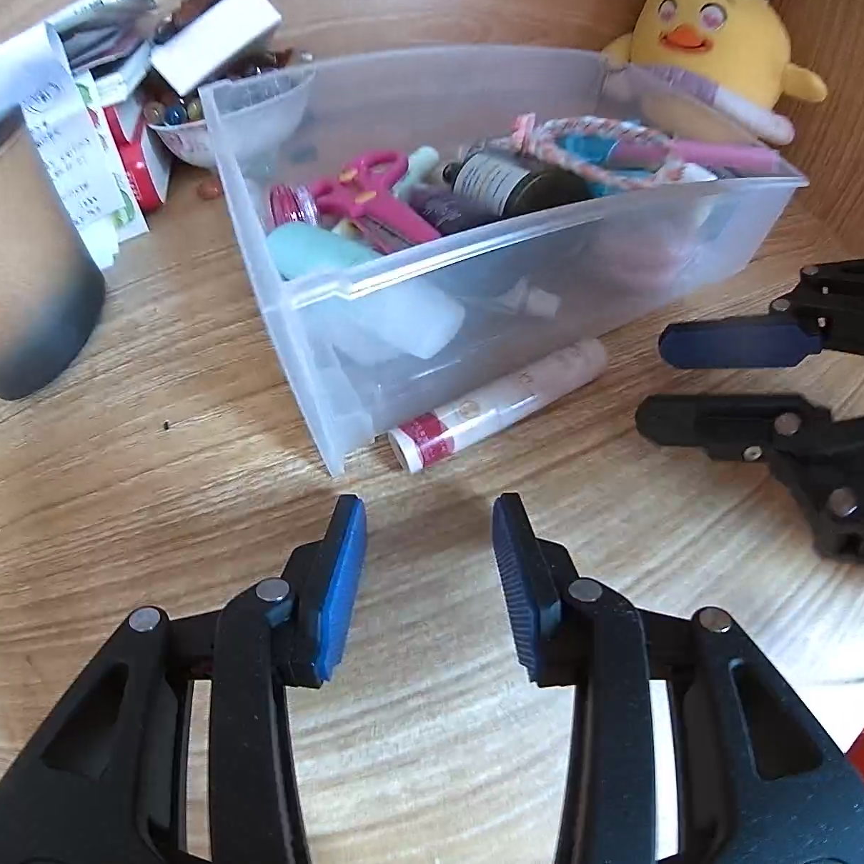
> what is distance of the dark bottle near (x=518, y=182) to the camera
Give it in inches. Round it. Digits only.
5
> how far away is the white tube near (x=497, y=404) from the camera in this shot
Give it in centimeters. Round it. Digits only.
14
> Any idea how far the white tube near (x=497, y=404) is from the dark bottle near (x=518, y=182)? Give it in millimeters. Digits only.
77
